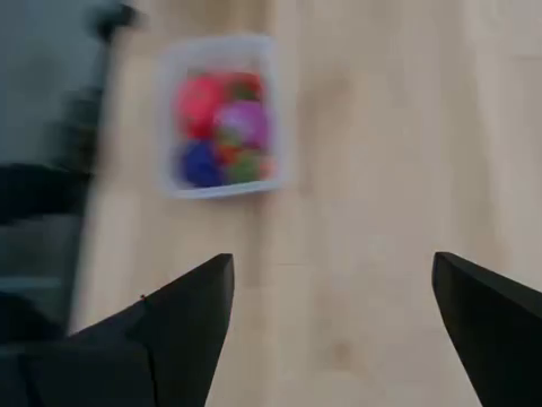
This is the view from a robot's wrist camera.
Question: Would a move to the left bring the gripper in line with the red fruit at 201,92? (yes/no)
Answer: Yes

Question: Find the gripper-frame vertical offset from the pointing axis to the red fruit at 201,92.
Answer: Up by 34 mm

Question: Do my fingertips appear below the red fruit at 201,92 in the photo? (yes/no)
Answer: Yes

